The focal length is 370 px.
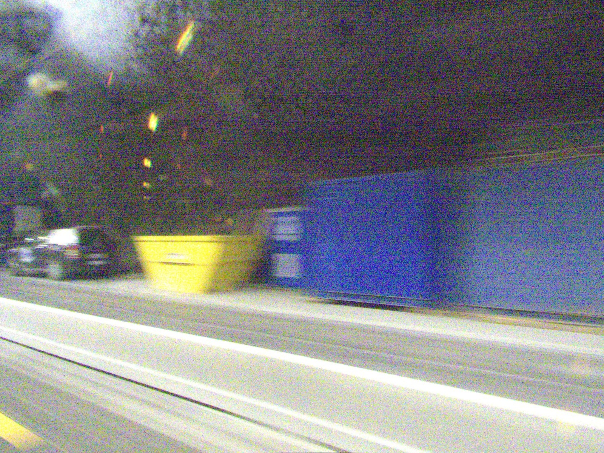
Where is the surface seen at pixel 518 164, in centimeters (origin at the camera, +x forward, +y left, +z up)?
(620, -371, 103)

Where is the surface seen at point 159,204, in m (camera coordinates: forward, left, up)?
(16.31, 6.12, 0.93)

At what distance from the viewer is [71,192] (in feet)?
65.3

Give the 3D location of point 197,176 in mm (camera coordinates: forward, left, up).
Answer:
(14335, 3966, 1844)

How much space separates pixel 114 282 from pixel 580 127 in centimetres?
1310

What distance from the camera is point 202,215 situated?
589 inches

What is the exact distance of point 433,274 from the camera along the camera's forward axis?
22.6ft

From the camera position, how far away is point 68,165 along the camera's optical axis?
18458 millimetres

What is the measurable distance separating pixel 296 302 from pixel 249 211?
5.54 metres

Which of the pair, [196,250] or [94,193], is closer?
[196,250]

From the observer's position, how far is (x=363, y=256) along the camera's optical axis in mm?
7748

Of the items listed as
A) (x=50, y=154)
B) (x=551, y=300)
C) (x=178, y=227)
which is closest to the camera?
(x=551, y=300)

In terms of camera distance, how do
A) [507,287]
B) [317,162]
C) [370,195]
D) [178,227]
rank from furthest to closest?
[178,227] > [317,162] > [370,195] > [507,287]

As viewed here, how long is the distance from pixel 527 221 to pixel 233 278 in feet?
24.8

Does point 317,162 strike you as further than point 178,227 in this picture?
No

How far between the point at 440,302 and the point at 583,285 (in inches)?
93.4

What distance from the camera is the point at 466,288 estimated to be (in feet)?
21.5

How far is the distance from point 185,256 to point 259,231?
3123 mm

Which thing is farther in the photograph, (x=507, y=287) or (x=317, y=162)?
(x=317, y=162)

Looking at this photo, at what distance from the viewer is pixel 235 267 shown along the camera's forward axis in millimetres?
10567

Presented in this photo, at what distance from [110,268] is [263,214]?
659 centimetres

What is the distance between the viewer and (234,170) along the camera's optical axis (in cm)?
1322

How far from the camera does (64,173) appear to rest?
19.2 meters
